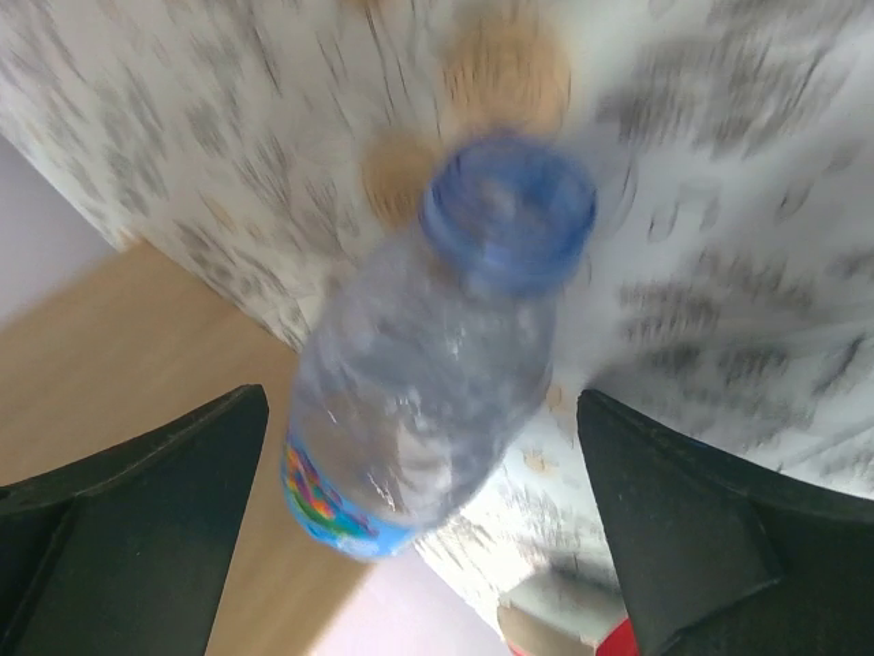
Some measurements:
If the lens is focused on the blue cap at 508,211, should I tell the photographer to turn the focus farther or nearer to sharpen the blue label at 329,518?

Farther.

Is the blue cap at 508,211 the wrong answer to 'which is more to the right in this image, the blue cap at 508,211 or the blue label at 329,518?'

No.

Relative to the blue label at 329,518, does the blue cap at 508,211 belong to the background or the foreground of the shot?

The foreground.

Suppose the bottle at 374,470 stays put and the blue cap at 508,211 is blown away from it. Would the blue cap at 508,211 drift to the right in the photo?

Yes.

